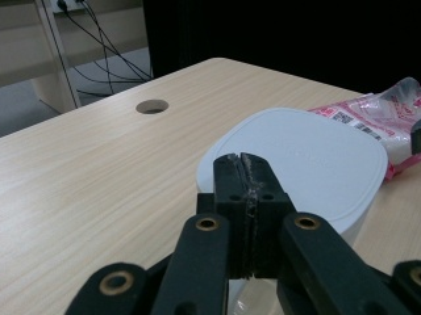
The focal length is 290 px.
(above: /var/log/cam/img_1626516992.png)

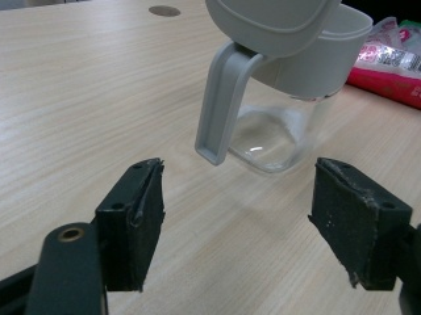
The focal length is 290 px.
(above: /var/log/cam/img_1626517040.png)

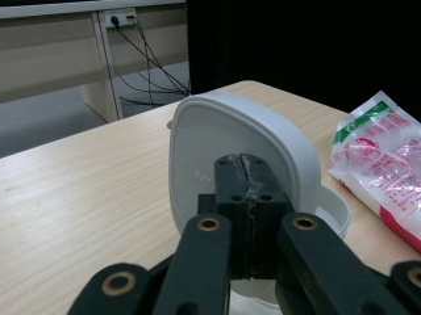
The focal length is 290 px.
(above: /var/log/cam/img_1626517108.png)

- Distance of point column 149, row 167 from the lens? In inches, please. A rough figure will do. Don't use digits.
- fifteen inches
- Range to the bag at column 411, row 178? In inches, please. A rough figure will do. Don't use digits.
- eleven inches
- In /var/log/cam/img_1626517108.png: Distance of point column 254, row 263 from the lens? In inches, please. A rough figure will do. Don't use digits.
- three inches
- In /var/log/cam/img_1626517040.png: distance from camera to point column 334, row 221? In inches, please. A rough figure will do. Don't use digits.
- three inches
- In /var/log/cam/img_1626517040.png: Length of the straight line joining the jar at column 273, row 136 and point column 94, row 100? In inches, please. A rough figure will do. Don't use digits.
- six inches
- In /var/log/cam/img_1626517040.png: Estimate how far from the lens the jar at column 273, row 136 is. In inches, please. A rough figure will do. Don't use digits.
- ten inches
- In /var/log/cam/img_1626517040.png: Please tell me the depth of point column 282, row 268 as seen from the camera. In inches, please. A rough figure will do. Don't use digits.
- six inches
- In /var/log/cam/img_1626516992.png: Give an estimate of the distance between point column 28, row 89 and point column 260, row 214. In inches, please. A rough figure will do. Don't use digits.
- one hundred three inches
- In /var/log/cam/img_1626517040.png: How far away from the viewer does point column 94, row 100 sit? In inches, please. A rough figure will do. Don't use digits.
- ten inches
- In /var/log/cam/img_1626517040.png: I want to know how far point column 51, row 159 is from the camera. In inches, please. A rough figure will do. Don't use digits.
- eight inches
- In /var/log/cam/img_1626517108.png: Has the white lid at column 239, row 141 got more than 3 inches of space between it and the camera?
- yes
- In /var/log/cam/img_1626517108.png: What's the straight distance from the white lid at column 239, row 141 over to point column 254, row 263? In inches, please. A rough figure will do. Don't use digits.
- two inches
